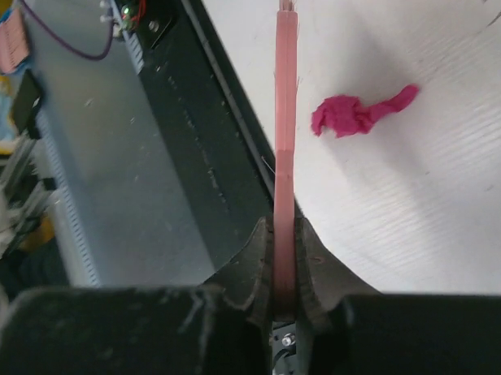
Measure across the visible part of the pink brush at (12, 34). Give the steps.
Physical span ≈ 14.0 cm
Edge pixels: (0, 72), (20, 14)
Span in the image = √((20 - 0)² + (72 - 14)²) = 61 px
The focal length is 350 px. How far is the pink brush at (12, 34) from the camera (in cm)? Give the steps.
Depth = focal length × physical span / span in the image = 350 × 14.0 / 61 = 80.3 cm
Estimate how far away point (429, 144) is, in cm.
29.3
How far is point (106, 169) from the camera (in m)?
0.61
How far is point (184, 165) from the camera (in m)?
0.48
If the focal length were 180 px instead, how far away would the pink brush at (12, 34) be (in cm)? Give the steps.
Depth = focal length × physical span / span in the image = 180 × 14.0 / 61 = 41.3 cm
